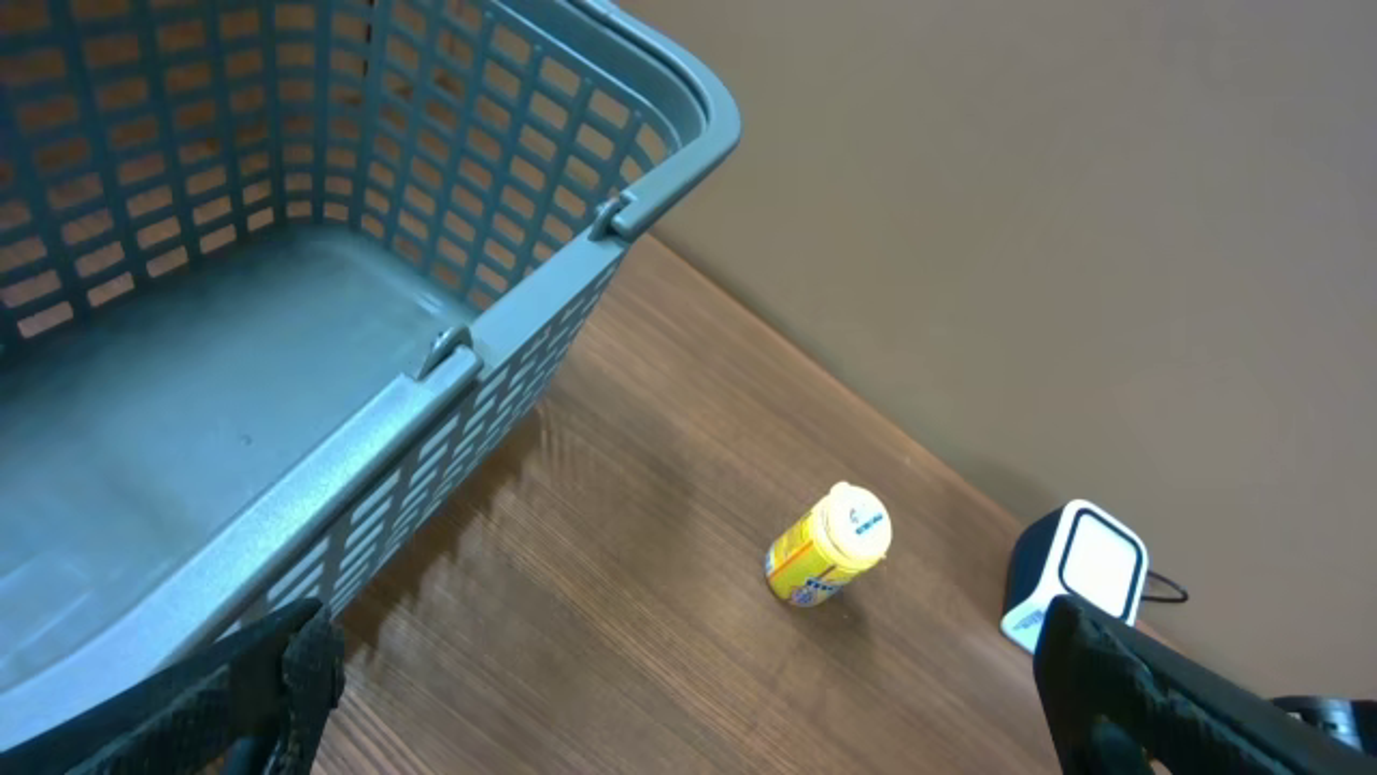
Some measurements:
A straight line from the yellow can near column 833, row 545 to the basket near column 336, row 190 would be 439 millimeters long.
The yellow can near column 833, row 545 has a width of 52 millimeters.
